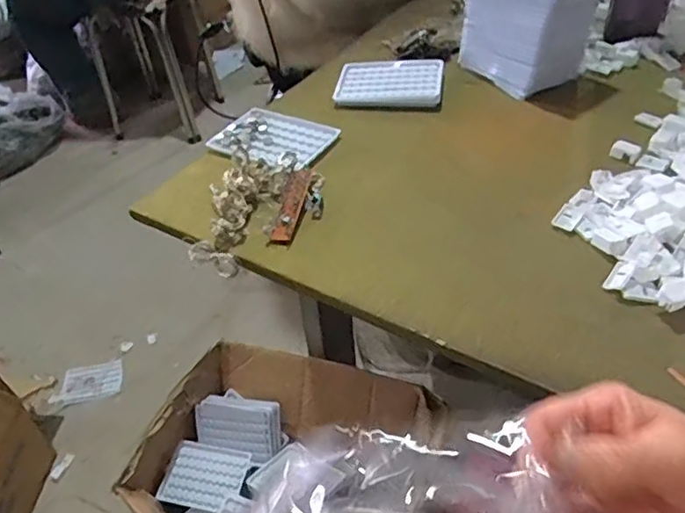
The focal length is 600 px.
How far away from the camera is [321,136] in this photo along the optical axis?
690mm

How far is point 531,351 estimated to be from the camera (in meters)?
0.445

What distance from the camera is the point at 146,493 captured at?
868 millimetres

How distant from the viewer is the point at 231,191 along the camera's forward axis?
1.935 ft

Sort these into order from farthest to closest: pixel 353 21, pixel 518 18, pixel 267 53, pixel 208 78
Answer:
pixel 208 78 → pixel 267 53 → pixel 353 21 → pixel 518 18

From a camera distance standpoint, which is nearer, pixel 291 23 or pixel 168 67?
pixel 291 23

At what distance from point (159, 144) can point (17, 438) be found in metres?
1.225

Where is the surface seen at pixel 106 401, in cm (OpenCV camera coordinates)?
(-51.3, 31.7, 130.5)

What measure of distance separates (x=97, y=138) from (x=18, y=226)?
40.6cm

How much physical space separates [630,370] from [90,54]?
197.2cm

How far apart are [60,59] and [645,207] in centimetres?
194.1

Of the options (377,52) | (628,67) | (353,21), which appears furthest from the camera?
(353,21)

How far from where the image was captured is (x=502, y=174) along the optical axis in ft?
1.990

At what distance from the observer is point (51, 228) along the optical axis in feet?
6.769

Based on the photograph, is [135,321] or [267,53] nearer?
[267,53]

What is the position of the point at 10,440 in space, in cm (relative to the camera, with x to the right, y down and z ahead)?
(-58.2, 32.3, 105.1)

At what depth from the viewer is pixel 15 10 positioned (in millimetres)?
1818

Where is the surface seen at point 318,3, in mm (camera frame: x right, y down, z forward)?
(-39, -418, 988)

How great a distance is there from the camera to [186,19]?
1975mm

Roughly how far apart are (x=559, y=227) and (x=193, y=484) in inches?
26.43

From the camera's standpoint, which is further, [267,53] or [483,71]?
[267,53]

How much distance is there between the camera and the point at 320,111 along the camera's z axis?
767 millimetres

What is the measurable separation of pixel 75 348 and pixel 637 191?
1296mm
